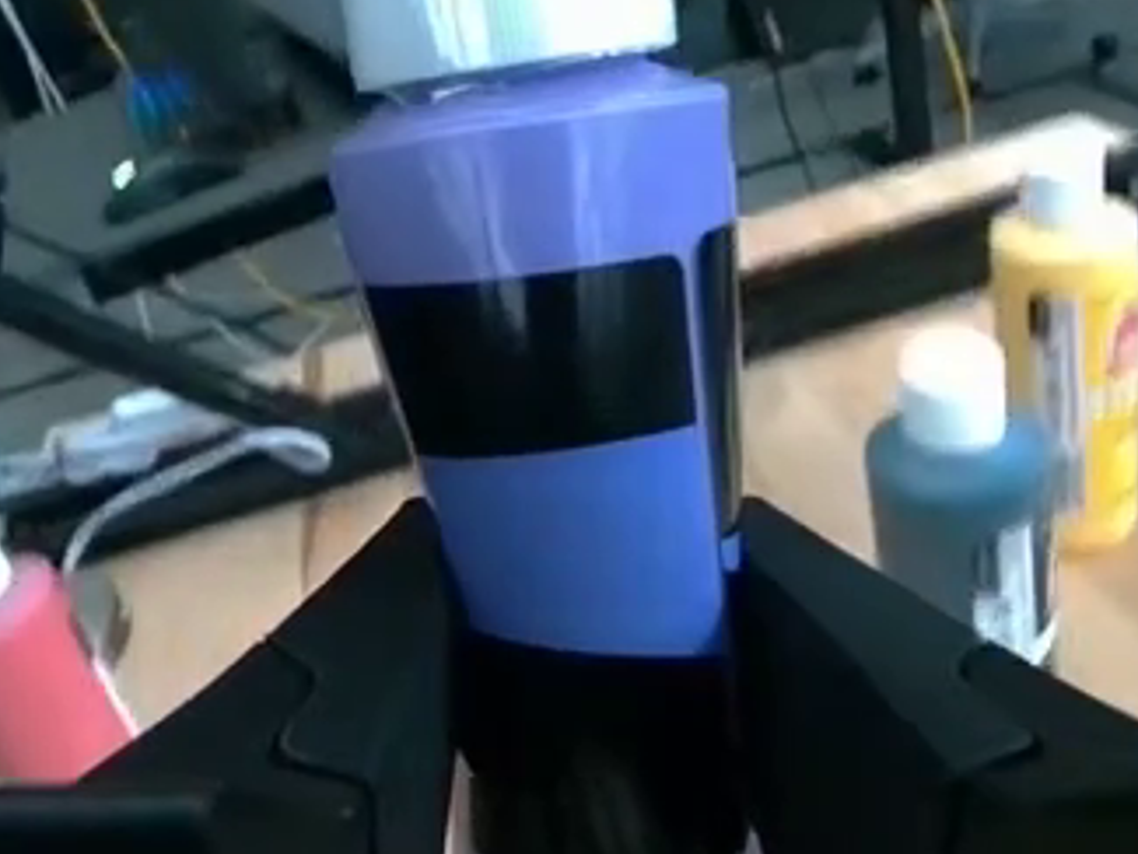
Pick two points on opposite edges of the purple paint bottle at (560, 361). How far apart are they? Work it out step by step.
True span ≈ 2.8 cm
Opposite edges: (387, 371), (736, 351)
Span in the image = √((736 − 387)² + (371 − 351)²) = 350 px
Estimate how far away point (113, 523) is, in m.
0.633
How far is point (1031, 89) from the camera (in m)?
2.995
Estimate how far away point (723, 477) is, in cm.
9.2
